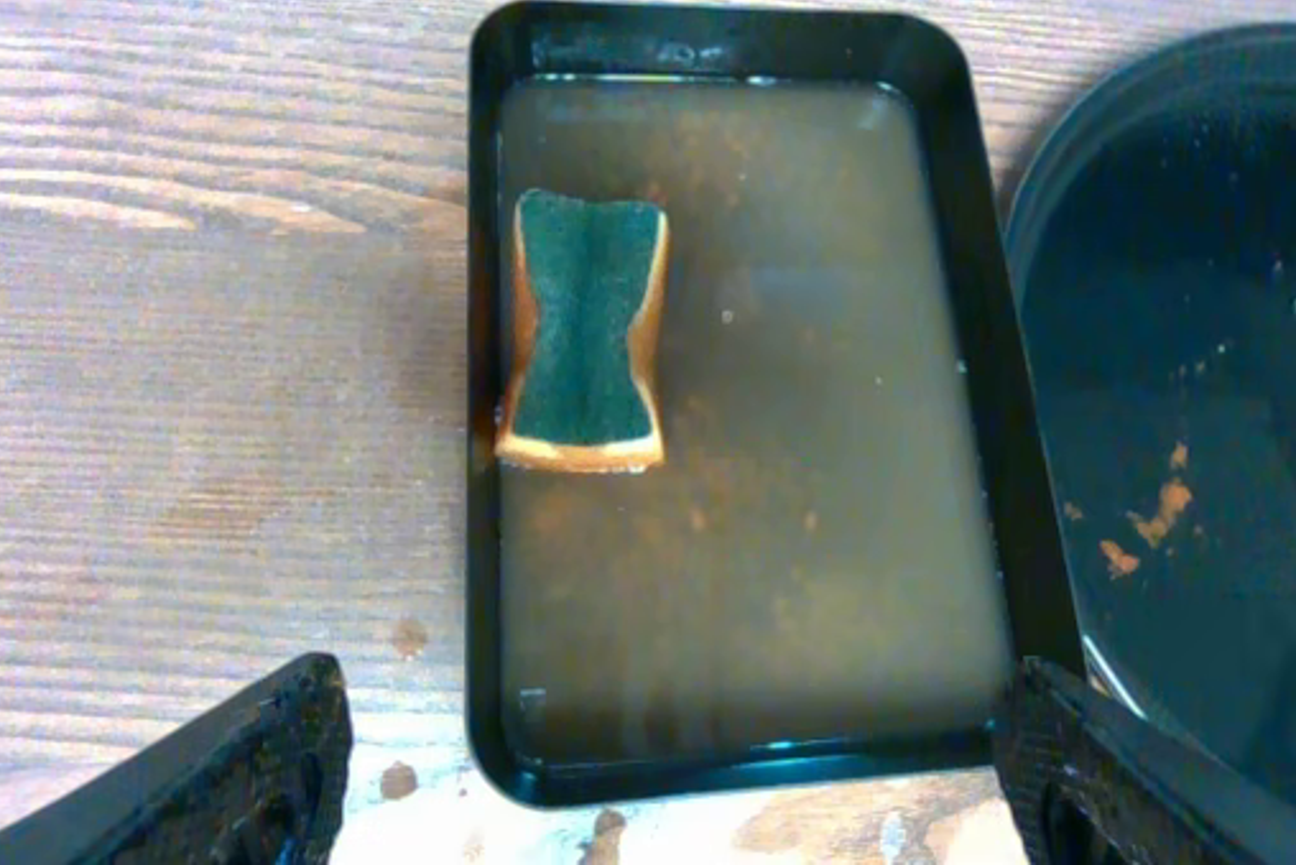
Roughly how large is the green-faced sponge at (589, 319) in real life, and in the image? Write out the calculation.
Actual size ≈ 9.2 cm
Opposite edges: (578, 471), (598, 202)
Size in pixels = √((598 - 578)² + (471 - 202)²) = 270 px
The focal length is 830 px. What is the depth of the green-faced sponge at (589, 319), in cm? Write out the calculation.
Distance = focal length · actual size / size in pixels = 830 · 9.2 / 270 = 28.3 cm
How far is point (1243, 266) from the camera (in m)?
0.344
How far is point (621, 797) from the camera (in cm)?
24.7
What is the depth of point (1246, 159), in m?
0.360
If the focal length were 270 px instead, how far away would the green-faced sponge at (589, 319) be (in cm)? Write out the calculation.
Distance = focal length · actual size / size in pixels = 270 · 9.2 / 270 = 9.2 cm
